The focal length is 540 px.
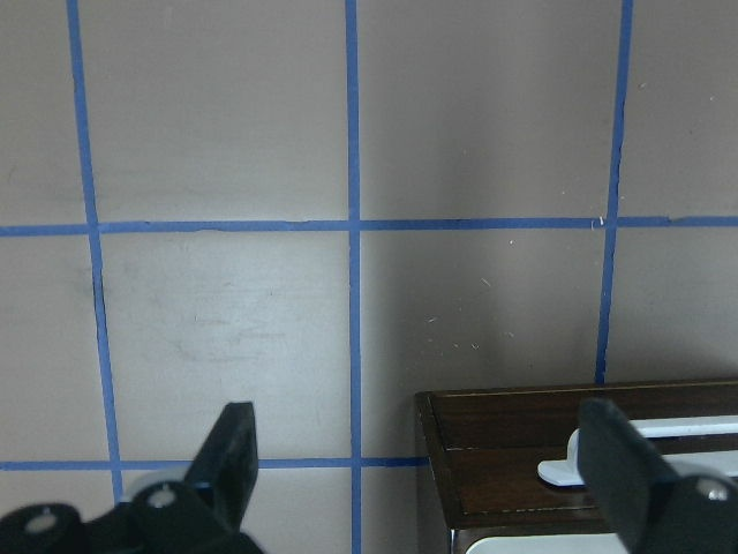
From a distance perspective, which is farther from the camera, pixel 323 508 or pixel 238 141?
pixel 323 508

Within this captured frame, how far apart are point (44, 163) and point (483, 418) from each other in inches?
17.84

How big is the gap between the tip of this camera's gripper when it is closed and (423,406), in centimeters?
34.8

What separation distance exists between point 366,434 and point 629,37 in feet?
1.438

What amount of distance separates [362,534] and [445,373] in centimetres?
19.0

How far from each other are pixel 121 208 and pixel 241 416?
1.380 ft

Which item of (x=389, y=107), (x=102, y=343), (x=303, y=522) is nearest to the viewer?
(x=389, y=107)

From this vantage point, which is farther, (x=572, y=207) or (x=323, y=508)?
(x=323, y=508)

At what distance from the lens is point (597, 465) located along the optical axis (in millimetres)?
130

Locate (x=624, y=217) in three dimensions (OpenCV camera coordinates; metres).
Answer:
(0.229, -0.054, 0.501)

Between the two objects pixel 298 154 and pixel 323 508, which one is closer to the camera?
pixel 298 154

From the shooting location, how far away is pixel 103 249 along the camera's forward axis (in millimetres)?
498

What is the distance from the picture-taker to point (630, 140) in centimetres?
48.9

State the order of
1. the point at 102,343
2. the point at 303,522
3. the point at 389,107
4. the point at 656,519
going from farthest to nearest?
the point at 303,522
the point at 102,343
the point at 389,107
the point at 656,519

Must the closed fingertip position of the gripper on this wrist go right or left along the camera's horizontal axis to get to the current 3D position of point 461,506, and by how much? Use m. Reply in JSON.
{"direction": "right", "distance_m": 0.042}

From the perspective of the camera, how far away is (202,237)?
49.7 centimetres

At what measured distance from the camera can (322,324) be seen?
1.684 ft

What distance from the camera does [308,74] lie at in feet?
1.556

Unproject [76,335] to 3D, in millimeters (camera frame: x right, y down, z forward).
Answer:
(-286, 57, 511)

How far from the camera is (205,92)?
47.6 cm

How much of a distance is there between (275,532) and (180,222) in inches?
12.77

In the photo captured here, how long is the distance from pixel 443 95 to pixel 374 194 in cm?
10.7

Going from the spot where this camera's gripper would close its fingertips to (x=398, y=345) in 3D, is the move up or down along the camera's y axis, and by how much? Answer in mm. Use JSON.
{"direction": "down", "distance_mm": 29}

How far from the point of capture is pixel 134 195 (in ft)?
1.607

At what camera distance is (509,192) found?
1.625 ft

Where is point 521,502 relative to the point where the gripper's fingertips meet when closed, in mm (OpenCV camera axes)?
(85, 114, 202)

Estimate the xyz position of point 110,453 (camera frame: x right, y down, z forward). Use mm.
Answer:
(-265, 175, 531)
